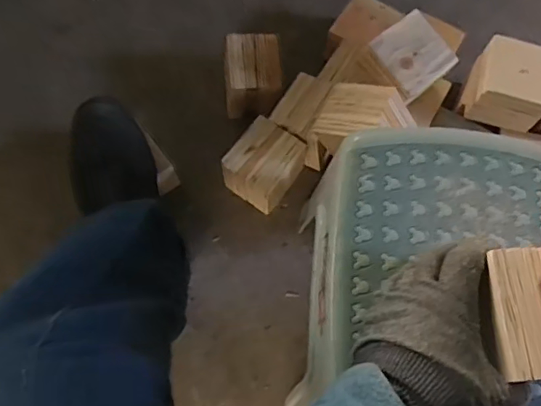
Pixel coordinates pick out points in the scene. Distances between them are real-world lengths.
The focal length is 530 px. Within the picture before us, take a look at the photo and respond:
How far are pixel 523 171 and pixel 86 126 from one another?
528mm

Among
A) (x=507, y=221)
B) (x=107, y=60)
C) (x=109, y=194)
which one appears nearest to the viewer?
(x=507, y=221)

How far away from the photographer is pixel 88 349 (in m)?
0.34

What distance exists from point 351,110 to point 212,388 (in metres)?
0.43

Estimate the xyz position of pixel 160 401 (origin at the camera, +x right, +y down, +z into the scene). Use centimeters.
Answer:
(-7.3, 13.1, 35.7)

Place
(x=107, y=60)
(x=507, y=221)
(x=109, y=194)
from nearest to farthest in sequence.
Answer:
(x=507, y=221) < (x=109, y=194) < (x=107, y=60)

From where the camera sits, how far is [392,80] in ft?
2.32

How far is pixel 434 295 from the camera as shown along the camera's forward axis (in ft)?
1.24

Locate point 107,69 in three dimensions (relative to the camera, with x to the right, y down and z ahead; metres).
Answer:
(-0.274, -0.225, 0.916)

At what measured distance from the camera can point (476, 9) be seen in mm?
968

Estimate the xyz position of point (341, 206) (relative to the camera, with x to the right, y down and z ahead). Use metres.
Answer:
(0.066, 0.003, 0.491)

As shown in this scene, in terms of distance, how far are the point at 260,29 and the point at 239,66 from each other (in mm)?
164

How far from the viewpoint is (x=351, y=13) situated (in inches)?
33.27

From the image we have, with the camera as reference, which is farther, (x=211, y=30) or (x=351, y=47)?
(x=211, y=30)

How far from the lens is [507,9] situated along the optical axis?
3.167 ft

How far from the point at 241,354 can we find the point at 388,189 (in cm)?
38.2

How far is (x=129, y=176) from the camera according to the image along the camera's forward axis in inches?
28.83

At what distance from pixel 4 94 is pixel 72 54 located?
139 millimetres

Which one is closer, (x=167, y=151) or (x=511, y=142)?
(x=511, y=142)

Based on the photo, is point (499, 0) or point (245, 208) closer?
point (245, 208)

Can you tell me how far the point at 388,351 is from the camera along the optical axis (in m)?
0.37

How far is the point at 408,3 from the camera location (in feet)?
3.15

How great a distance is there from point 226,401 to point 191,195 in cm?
30.4
